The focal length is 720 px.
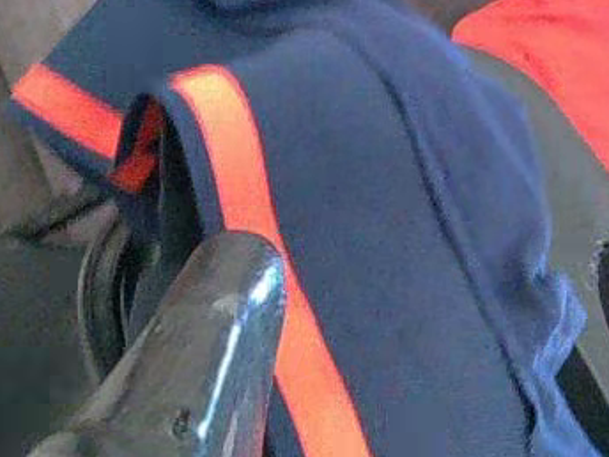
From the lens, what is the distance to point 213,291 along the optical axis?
8.0 centimetres

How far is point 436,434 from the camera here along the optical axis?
0.17 m

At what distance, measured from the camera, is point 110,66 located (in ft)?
0.77

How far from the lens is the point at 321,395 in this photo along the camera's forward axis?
0.17 metres

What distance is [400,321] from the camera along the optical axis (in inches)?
7.17

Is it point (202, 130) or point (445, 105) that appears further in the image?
point (445, 105)

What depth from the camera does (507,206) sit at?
212 mm

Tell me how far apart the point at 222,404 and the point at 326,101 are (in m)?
0.14

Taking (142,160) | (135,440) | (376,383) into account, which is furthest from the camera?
(142,160)

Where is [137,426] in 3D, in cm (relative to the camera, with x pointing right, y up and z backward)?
(-1.4, -1.7, -6.3)

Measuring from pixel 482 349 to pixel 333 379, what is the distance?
43mm

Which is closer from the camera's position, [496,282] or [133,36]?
[496,282]

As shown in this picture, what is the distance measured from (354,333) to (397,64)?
83mm

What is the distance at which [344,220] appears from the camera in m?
0.19

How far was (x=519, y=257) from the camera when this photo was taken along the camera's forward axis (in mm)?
207

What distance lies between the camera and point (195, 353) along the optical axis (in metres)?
0.07

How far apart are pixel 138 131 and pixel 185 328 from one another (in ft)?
0.43

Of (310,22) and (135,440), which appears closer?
(135,440)

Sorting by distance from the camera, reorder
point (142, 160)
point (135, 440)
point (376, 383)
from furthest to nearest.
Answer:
point (142, 160) → point (376, 383) → point (135, 440)

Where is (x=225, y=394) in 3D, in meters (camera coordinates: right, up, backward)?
(-0.007, -0.015, -0.068)

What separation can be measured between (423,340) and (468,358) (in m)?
0.01

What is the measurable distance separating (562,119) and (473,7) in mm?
568

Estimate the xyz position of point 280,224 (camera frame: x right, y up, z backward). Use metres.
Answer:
(-0.006, 0.001, -0.180)
